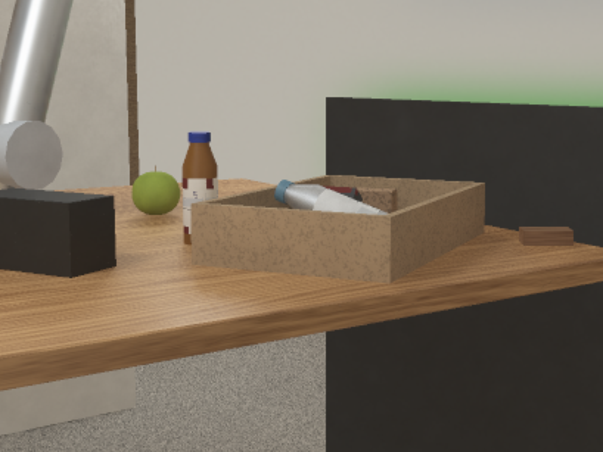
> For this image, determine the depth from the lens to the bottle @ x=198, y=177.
The distance from the camera to the bottle @ x=198, y=177 is 1.27 m.
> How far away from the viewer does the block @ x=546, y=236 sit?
The block @ x=546, y=236 sits 1.26 m from the camera.
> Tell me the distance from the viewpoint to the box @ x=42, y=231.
The depth of the box @ x=42, y=231 is 1.10 m.
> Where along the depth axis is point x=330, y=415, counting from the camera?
The depth of point x=330, y=415 is 2.34 m.
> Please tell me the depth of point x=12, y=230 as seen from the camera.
The camera's distance to point x=12, y=230 comes out to 1.12 m.
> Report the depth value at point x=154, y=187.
Point x=154, y=187 has a depth from the camera of 1.53 m.
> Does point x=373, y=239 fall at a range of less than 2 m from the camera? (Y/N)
Y
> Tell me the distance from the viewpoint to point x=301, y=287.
Measured from the camera, point x=301, y=287 is 1.02 m away.
